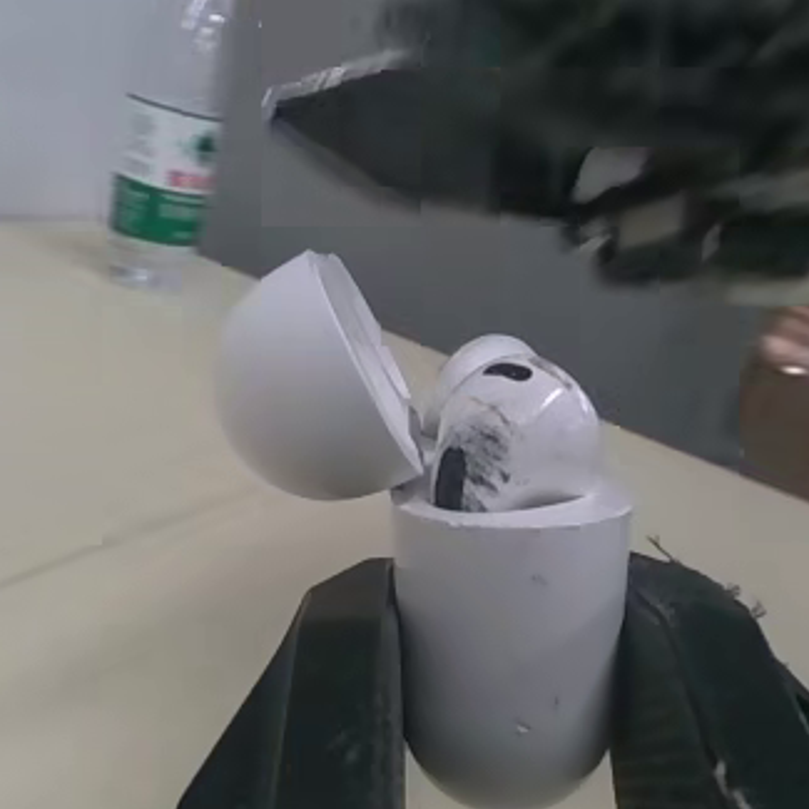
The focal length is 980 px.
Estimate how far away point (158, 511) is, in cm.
37.8
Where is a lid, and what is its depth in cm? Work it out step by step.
Location: (312, 394)
Edges: (257, 287), (357, 496)
Span in the image = √((357 − 257)² + (496 − 287)²) = 232 px
Actual span ≈ 2.0 cm
Distance = focal length × actual span ÷ span in the image = 980 × 2.0 ÷ 232 = 8.4 cm
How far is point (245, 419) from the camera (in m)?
0.084
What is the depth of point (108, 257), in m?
0.735
